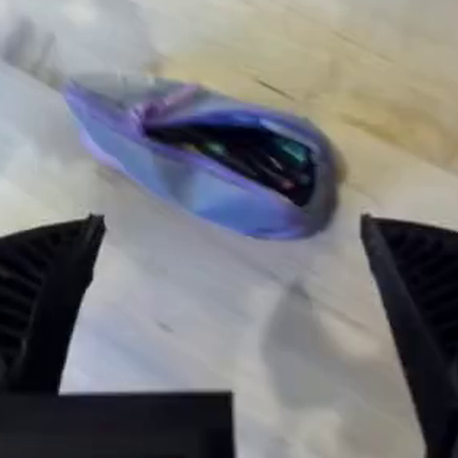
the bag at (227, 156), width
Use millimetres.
roughly 85 mm

